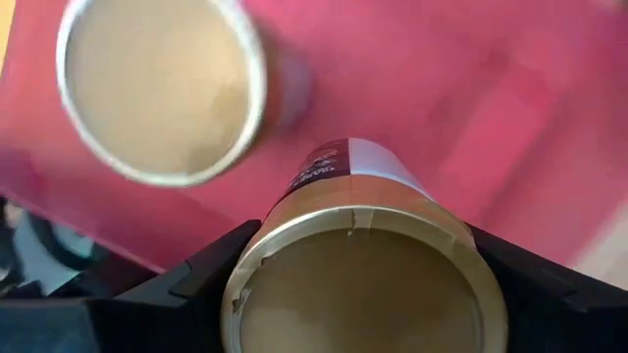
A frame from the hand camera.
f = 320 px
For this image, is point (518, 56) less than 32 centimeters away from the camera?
Yes.
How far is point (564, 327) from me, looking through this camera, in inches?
About 2 inches.
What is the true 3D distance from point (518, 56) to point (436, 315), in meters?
About 0.18 meters.
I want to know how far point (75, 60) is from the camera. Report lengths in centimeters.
About 9 centimeters.
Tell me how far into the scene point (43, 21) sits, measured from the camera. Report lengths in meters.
About 0.19 meters.
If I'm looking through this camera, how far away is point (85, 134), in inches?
About 4 inches.
